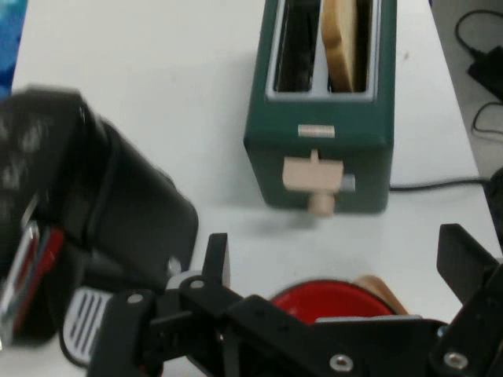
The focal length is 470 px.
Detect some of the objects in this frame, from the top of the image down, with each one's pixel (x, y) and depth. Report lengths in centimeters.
bread slice: [339, 18], 39.0 cm
green toaster: [310, 145], 39.9 cm
black coffee machine: [86, 219], 35.7 cm
bread slice: [375, 285], 47.1 cm
red plate: [308, 301], 44.5 cm

